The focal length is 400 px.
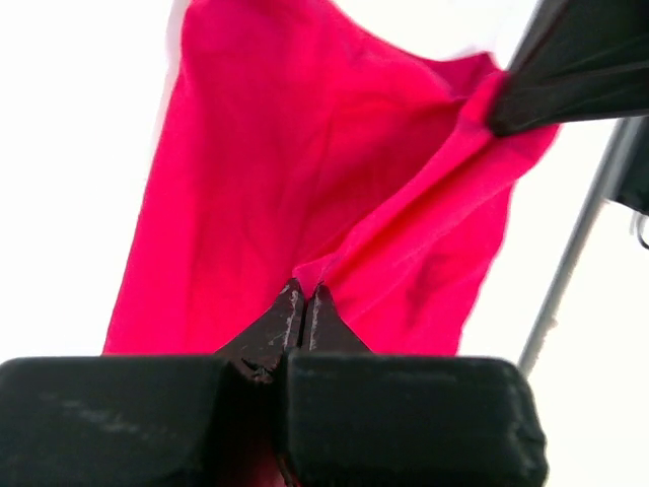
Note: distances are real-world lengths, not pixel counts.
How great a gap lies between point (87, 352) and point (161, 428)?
0.725 feet

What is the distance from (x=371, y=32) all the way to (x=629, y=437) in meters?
0.467

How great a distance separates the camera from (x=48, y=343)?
207 millimetres

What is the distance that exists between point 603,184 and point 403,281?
19.4cm

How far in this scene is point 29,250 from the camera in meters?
0.194

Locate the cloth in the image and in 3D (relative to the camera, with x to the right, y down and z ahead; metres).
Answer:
(284, 152), at (-0.022, -0.051, 0.217)

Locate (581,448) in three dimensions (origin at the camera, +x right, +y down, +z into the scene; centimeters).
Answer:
(25.0, 19.6, 38.3)

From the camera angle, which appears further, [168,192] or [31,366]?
[168,192]

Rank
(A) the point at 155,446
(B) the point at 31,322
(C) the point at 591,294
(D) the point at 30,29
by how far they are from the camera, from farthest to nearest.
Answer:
(C) the point at 591,294 → (B) the point at 31,322 → (D) the point at 30,29 → (A) the point at 155,446

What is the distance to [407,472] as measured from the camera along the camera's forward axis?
0.095ft

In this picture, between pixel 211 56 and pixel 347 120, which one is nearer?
pixel 211 56

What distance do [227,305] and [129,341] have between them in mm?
54

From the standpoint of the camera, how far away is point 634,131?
30.4 centimetres

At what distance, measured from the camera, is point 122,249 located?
20.8cm

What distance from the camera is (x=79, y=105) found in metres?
0.186

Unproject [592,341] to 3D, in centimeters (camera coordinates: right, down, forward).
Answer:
(23.7, 8.3, 34.8)

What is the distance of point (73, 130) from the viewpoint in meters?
0.188

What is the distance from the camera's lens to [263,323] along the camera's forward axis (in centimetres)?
10.1
